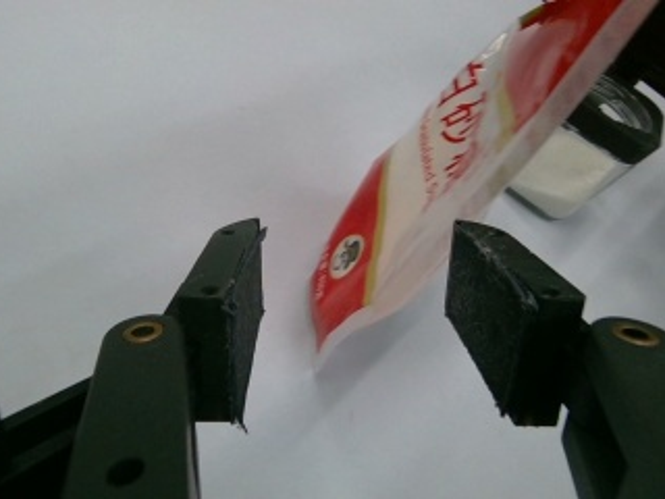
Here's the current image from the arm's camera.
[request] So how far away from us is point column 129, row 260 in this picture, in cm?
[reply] 20.7 centimetres.
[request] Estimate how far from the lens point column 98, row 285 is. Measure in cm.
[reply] 19.6 centimetres.
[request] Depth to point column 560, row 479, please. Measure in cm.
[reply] 23.6 centimetres.
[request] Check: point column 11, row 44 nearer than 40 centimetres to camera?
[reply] Yes.
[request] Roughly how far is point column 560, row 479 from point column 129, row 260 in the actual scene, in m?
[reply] 0.242 metres.
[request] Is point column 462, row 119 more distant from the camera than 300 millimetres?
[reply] No.
